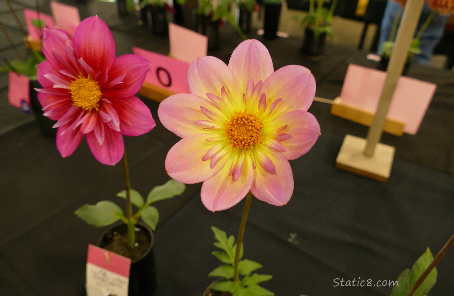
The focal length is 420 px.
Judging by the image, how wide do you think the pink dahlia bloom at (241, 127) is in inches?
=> Approximately 4.5 in.
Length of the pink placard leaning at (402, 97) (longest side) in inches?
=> Approximately 4.9 in.
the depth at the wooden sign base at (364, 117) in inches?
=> Approximately 25.4 in.
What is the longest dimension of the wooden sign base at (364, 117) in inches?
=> Approximately 4.7 in.
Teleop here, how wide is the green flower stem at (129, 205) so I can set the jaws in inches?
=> Approximately 0.2 in.
